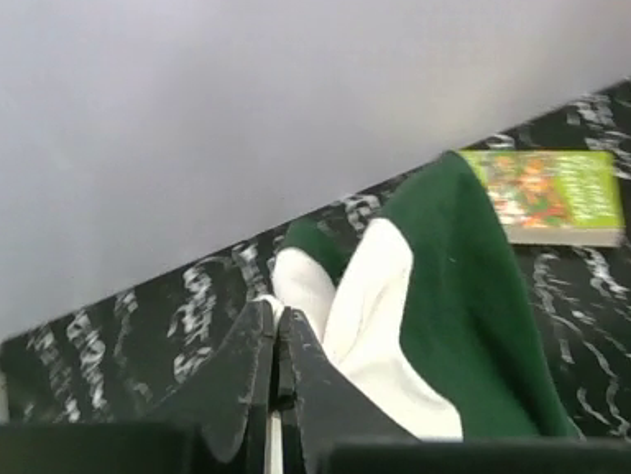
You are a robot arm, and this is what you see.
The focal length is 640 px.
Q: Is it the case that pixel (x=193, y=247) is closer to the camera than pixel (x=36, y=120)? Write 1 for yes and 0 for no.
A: 0
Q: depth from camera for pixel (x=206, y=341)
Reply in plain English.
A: 77.8 cm or so.
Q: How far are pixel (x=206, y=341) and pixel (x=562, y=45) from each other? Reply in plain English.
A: The distance is about 58.3 cm.
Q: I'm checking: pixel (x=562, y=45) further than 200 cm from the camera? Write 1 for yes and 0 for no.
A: 0
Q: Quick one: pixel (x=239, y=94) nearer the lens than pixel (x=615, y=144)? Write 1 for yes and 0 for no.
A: 1
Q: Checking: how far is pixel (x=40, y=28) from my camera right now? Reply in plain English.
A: I'd say 54.1 cm.
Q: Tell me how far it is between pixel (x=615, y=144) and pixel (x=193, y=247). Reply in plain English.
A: About 57.4 cm apart.
